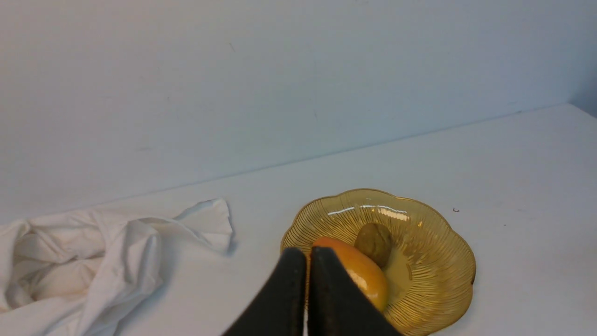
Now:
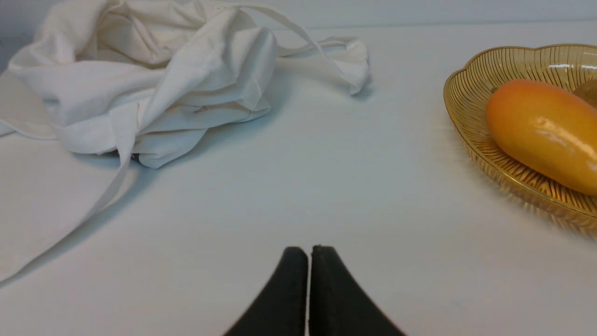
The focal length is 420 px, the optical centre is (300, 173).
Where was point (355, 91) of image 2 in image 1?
[223, 252]
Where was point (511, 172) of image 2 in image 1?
hidden
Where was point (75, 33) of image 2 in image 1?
[1, 274]
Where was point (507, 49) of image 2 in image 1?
[320, 201]
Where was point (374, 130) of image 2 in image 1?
[241, 282]
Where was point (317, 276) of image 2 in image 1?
on the gripper
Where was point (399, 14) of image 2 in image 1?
[249, 164]
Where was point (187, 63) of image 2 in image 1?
[100, 292]
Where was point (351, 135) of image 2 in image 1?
[226, 291]
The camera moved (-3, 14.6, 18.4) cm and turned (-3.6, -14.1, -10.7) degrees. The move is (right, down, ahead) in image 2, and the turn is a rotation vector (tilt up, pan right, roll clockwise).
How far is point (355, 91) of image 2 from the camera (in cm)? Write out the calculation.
Same point in image 1: (223, 252)
Lens distortion: small
With the camera's turn undone = (223, 252) rotated by (3.6, 14.1, 10.7) degrees = (316, 218)
Shift in y = 218 - 91 = 127 px
Pixels from centre = 218 - 173 = 45 px
Depth = (focal length * move down - pixels from centre * move ahead) / shift = (420 * 14.6 - 45 * 18.4) / 127 = (6132 - 828) / 127 = 5304 / 127 = 41.8 cm
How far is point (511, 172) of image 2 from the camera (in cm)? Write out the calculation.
Same point in image 1: hidden, so can't triangulate
Depth ≈ 33.4 cm
